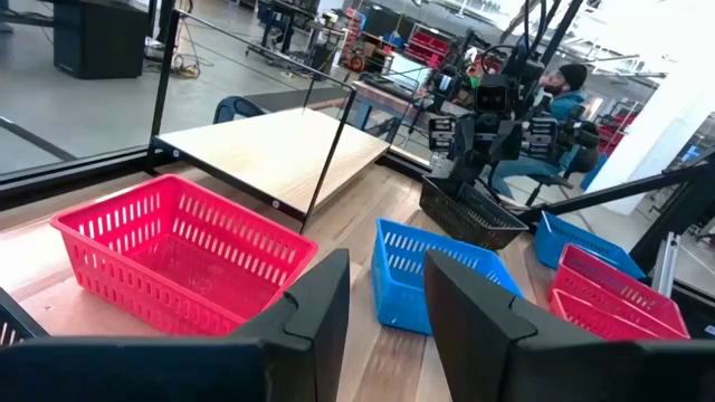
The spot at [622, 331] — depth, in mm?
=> 390 mm.
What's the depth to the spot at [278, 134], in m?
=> Depth: 0.553 m.
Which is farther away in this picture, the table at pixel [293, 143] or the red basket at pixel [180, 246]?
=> The table is the more distant one.
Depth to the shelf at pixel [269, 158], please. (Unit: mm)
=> I'd estimate 463 mm.
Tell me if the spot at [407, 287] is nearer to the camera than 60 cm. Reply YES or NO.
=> YES
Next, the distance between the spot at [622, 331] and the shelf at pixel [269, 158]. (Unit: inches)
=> The distance is about 17.9 in.
